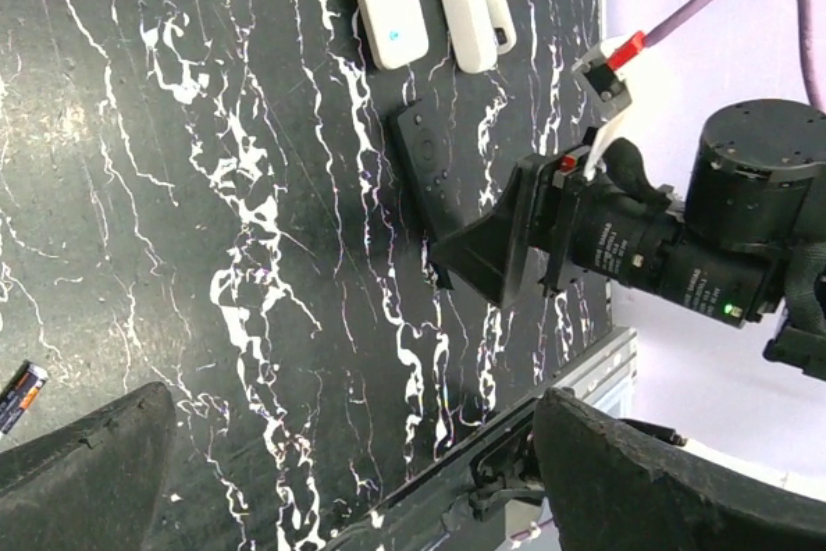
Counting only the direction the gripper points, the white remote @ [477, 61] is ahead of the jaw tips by 38 cm.
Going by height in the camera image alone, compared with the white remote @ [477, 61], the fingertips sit lower.
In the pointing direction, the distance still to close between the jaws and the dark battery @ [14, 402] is 6 cm.
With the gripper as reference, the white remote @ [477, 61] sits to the right.
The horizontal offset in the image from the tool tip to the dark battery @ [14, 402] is 15 cm to the left.
